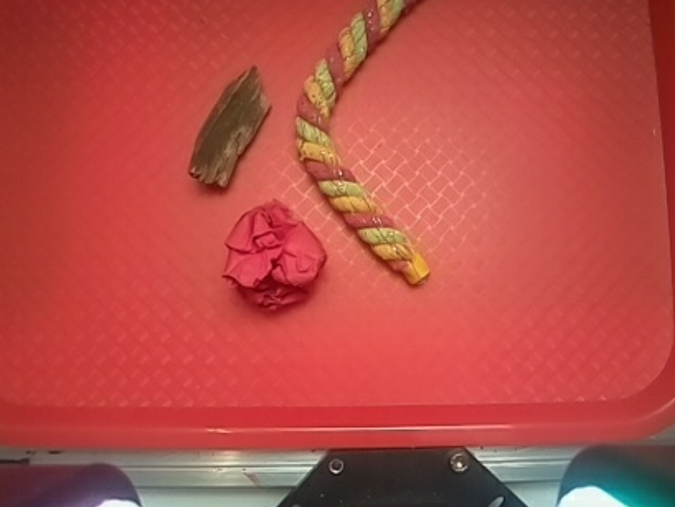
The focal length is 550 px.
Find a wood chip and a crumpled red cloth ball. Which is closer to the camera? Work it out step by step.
Wood chip: at (233, 129), depth ≈ 27.9 cm
Crumpled red cloth ball: at (276, 258), depth ≈ 24.5 cm
Compare the depths: 24.5 < 27.9
Answer: crumpled red cloth ball
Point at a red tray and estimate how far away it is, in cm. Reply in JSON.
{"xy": [332, 418], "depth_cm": 26.9}
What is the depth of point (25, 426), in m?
0.265
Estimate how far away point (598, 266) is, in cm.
28.2
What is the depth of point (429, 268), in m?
0.278
